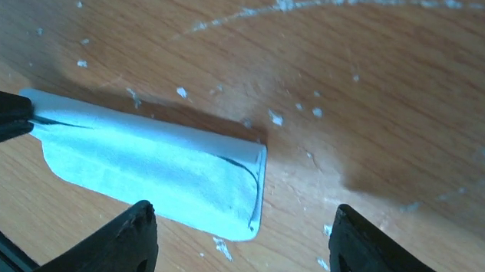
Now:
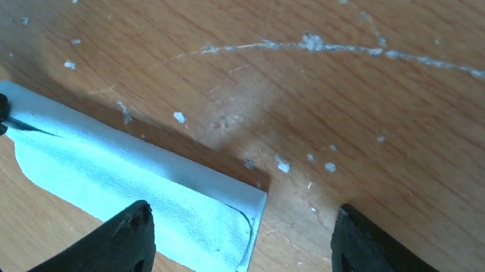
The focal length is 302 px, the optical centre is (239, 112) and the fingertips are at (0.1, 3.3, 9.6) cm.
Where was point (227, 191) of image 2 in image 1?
[231, 151]
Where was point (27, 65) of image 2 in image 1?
[45, 71]
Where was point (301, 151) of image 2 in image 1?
[290, 102]
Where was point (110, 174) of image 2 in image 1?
[127, 155]
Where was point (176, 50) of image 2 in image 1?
[171, 33]
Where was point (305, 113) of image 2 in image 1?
[288, 67]
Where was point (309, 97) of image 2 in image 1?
[289, 52]
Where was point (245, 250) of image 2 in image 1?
[254, 205]
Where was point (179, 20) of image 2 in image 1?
[170, 5]
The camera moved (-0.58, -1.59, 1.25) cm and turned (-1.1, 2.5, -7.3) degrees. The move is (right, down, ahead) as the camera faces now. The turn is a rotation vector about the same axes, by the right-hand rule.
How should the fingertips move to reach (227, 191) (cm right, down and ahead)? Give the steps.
Same point in image 1: (231, 151)
Lens distortion: small
With the camera's turn undone = (231, 151) rotated by (1.1, -2.5, 7.3) degrees = (213, 143)
Parallax in y = 143 - 191 = -48 px
Pixels from centre = 143 - 112 = 31 px
Depth = (focal length * move down - pixels from centre * move ahead) / parallax = (302 * (-1.59) - 31 * 1.25) / (-48) = (-480.18 - 38.75) / (-48) = -518.93 / (-48) = 10.8 cm
Right of the camera = (x - centre x) * depth / focal length = (227 - 239) * 10.8 / 302 = -0.4 cm
Down from the camera = (y - centre y) * depth / focal length = (191 - 112) * 10.8 / 302 = 2.8 cm
From the fingertips = (right, down, depth) - fingertips = (-0.4, 2.8, 10.8) - (0.1, 3.3, 9.6) = (-0.5, -0.5, 1.2) cm
Would the fingertips close on that exact spot? maybe
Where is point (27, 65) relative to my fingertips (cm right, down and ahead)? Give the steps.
Same point in image 1: (45, 71)
Lens distortion: small
With the camera's turn undone = (45, 71) rotated by (1.1, -2.5, 7.3) degrees = (33, 38)
Parallax in y = 38 - 65 = -27 px
Pixels from centre = 38 - 112 = -74 px
Depth = (focal length * move down - pixels from centre * move ahead) / parallax = (302 * (-1.59) - (-74) * 1.25) / (-27) = (-480.18 - (-92.5)) / (-27) = -387.68 / (-27) = 14.4 cm
Right of the camera ≈ -10.3 cm
Down from the camera ≈ -2.3 cm
From the fingertips = (right, down, depth) - fingertips = (-10.3, -2.3, 14.4) - (0.1, 3.3, 9.6) = (-10.4, -5.6, 4.8) cm
Would the fingertips close on that exact spot? no
